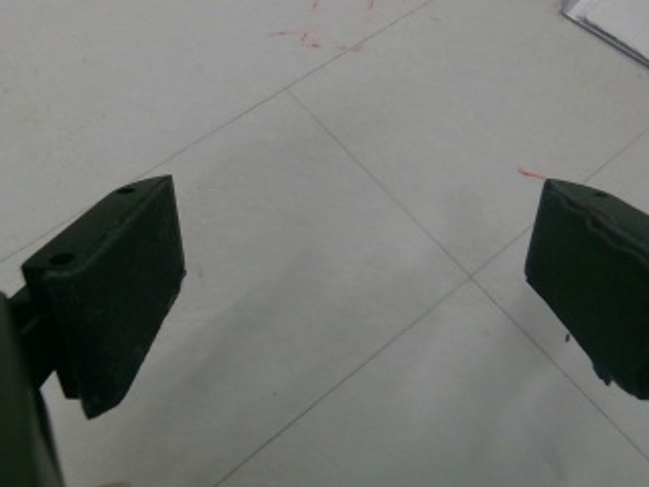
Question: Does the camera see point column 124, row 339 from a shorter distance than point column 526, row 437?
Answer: yes

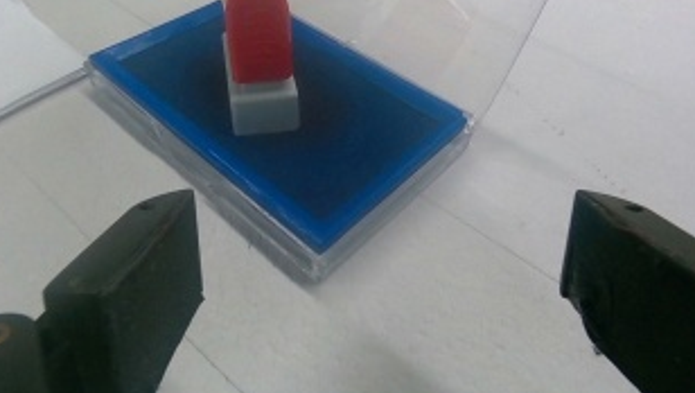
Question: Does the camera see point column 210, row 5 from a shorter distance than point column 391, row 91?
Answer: no

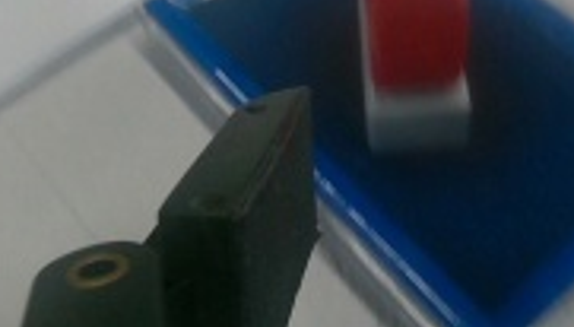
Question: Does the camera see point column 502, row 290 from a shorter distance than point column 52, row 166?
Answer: yes

